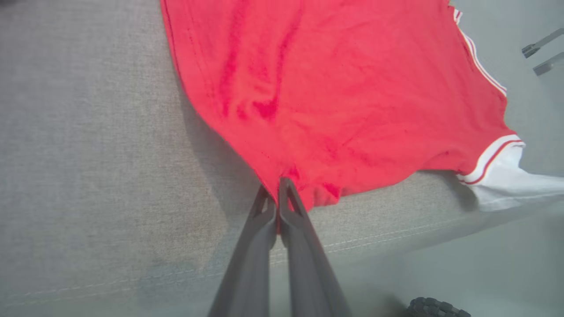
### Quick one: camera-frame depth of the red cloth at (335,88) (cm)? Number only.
20.3

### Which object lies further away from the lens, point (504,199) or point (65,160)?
point (504,199)

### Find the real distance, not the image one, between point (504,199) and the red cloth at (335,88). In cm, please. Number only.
23.6

